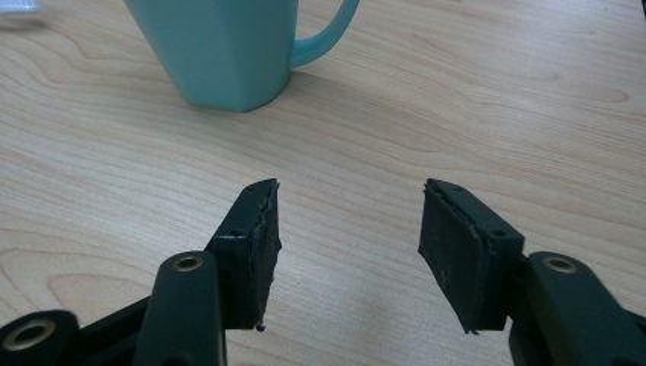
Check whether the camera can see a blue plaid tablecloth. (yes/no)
No.
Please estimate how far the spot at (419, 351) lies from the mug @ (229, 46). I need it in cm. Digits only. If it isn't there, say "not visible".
15.3
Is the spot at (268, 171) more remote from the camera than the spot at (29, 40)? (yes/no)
No.
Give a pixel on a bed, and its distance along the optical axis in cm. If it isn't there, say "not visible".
not visible
